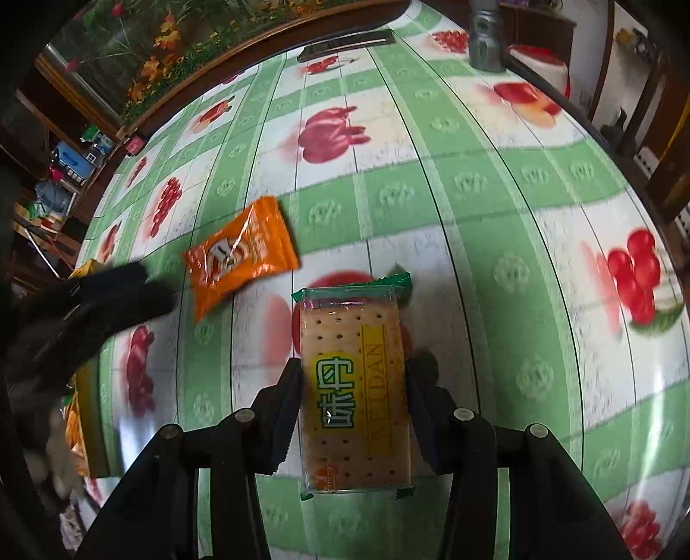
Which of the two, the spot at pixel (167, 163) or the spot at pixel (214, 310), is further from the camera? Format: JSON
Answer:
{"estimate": "spot at pixel (167, 163)"}
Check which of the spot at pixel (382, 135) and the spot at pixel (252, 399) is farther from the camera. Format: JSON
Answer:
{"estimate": "spot at pixel (382, 135)"}
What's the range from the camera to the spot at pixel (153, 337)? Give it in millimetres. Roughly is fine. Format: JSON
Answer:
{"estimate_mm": 184}
